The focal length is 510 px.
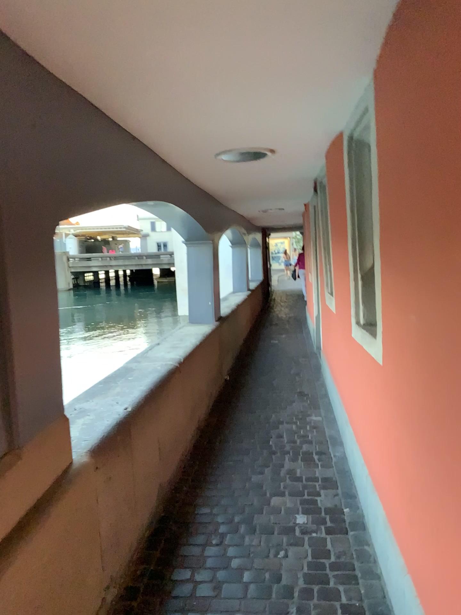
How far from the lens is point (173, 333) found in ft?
14.7

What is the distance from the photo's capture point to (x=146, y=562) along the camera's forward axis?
234cm

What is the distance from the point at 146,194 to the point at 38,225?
1310 millimetres

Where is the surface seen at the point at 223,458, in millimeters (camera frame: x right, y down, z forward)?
(-42, 1066, 3457)

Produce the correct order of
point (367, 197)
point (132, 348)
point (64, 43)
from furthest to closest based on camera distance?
point (132, 348)
point (367, 197)
point (64, 43)

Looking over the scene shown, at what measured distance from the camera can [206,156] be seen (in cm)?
329

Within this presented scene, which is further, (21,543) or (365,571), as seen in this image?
(365,571)

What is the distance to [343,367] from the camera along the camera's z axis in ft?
11.5

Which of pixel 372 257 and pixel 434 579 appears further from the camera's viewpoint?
pixel 372 257

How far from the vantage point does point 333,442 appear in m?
3.60

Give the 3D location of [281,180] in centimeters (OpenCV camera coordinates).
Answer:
(45, -104, 444)

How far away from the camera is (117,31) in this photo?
152cm

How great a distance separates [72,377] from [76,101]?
5.41ft

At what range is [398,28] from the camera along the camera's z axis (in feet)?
4.78

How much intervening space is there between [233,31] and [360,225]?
1545 millimetres

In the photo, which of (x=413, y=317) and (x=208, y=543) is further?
(x=208, y=543)

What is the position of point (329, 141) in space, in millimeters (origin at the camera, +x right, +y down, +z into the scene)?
(585, -935, 3016)

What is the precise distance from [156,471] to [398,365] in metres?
1.62

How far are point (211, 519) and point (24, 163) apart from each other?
78.8 inches

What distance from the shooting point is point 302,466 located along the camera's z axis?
3.27m

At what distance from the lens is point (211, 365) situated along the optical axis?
455cm

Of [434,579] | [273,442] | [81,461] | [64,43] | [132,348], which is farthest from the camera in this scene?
[132,348]

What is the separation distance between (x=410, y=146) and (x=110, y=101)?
126 centimetres
